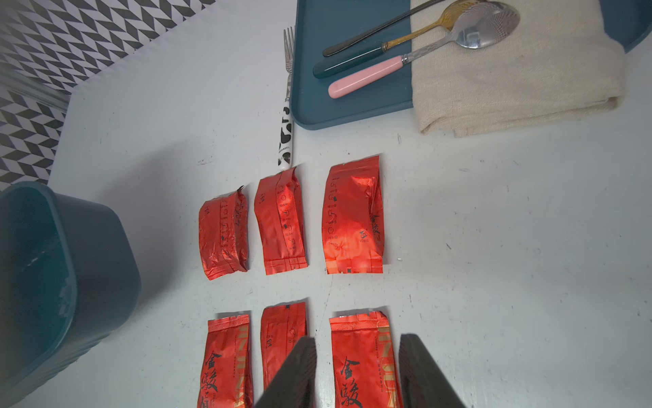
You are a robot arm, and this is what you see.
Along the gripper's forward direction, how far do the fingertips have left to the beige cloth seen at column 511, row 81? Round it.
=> 14 centimetres
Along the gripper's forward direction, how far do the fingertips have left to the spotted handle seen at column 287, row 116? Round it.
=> 23 centimetres
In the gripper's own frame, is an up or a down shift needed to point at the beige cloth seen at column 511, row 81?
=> up
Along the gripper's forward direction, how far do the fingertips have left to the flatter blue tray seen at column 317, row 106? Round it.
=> 23 centimetres
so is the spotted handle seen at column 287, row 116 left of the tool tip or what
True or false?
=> true
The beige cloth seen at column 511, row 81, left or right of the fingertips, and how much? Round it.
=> right 13 centimetres
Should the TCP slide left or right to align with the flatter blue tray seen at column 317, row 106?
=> left
